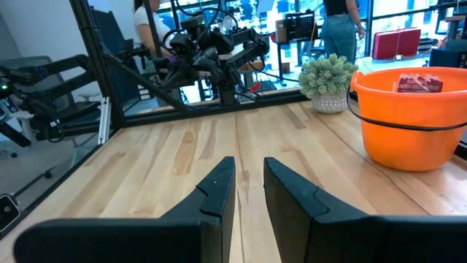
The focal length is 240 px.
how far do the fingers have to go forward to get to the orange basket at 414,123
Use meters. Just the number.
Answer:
0.195
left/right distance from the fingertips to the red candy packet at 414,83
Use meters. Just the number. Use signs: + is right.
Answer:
0.303
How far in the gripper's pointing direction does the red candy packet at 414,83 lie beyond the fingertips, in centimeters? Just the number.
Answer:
31.3
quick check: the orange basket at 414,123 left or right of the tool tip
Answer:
right
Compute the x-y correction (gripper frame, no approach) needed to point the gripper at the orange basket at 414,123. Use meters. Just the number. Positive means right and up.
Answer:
0.226, -0.044
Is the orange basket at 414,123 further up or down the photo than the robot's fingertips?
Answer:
up
